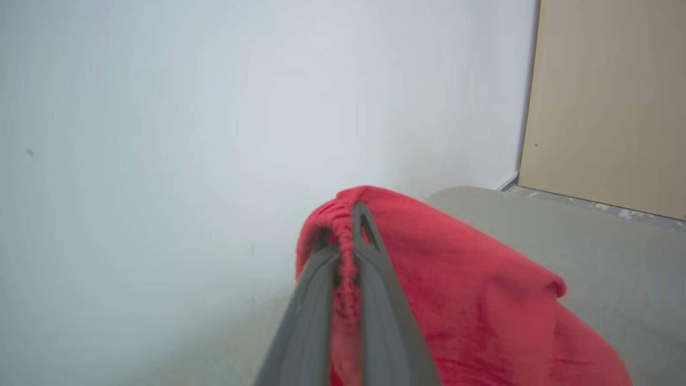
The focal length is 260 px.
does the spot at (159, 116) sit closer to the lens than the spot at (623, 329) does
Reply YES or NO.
NO
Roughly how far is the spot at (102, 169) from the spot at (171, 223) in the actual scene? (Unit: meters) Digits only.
0.104
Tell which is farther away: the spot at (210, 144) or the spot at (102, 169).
spot at (210, 144)
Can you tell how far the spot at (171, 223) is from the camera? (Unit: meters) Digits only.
0.359
